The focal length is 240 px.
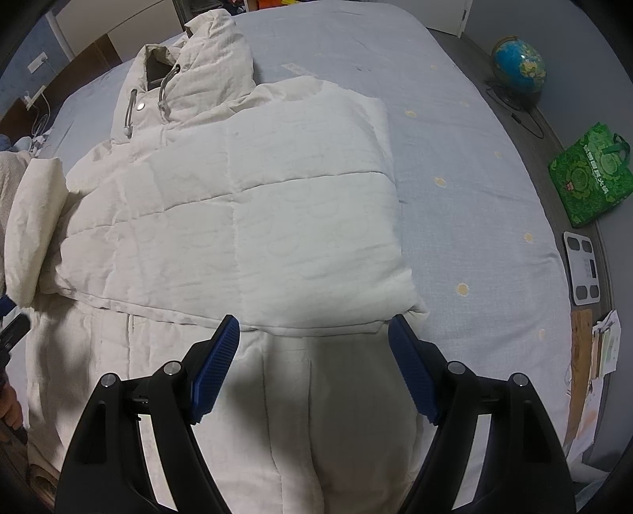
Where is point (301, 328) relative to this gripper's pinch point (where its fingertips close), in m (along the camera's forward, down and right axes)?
(0.038, 0.013, -0.011)

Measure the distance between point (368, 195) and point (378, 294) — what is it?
0.259 ft

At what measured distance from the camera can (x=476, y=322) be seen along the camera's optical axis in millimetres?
183

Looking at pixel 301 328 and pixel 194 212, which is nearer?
pixel 301 328

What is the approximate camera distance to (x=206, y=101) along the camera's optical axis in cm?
24.0

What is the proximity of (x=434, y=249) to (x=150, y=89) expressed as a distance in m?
0.443

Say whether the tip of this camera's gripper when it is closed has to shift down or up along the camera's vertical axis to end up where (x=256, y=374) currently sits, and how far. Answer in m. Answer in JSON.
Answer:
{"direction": "down", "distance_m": 0.047}

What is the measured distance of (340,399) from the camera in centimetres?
14.3

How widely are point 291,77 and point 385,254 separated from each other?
32.3cm

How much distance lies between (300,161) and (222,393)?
196mm

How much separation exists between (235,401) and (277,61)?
1.611 feet

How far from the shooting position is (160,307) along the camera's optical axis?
18.4cm

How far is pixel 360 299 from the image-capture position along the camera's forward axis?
0.172 meters

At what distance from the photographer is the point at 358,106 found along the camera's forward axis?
0.231 m

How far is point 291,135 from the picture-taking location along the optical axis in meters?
0.203

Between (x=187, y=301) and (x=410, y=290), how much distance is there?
0.178 meters

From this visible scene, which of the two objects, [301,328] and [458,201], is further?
[458,201]

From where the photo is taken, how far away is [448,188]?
23.0cm

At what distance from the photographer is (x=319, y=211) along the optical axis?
0.616ft

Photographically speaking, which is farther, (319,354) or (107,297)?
(107,297)

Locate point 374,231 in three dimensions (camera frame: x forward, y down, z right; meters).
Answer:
(0.181, -0.020, 0.045)

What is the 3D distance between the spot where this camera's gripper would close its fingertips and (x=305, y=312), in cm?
4.2

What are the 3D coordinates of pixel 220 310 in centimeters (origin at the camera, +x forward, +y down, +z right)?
(17.4, 4.0, -7.2)

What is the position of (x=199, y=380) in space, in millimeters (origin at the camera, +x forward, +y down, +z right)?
(69, 41, -39)

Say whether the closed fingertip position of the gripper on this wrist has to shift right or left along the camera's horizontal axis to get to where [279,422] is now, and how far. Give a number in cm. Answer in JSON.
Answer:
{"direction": "left", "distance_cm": 2.6}
